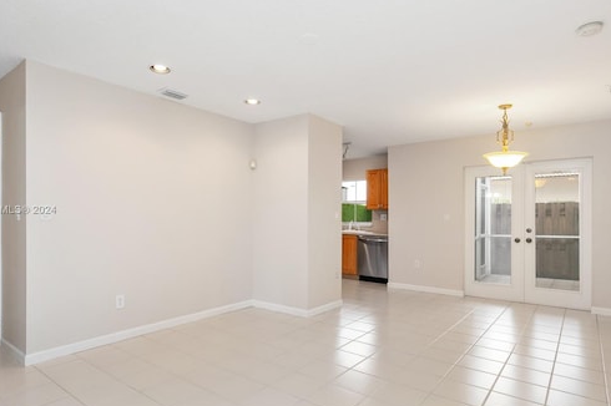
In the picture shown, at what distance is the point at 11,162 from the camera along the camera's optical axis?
10.8 feet

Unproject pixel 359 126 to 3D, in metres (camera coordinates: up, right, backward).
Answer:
(1.07, 0.75, -5.35)

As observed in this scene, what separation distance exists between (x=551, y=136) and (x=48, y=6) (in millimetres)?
5818

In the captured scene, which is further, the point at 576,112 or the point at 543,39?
the point at 576,112

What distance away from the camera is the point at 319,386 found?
2.74 metres

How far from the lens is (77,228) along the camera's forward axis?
3.38m

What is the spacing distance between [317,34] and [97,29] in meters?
1.50

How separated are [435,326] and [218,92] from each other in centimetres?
348

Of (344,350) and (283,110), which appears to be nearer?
(344,350)

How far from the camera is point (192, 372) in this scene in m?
2.94

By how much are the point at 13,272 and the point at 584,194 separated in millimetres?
6603

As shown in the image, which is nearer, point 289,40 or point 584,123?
point 289,40

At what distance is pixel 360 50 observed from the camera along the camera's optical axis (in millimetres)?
2913

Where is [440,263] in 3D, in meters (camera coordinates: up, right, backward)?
(-0.97, 2.16, -6.12)

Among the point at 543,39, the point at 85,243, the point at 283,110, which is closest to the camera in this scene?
the point at 543,39

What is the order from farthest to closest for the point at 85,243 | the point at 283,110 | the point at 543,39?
the point at 283,110 → the point at 85,243 → the point at 543,39

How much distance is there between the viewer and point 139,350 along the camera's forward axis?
11.2 ft

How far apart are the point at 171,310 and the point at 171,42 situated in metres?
2.79

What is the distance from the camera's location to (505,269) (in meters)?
5.71

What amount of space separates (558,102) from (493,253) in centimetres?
247

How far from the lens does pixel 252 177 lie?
5.20m

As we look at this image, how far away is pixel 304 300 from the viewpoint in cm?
465

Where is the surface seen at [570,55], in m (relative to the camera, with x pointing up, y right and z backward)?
(1.13, 2.03, -3.00)
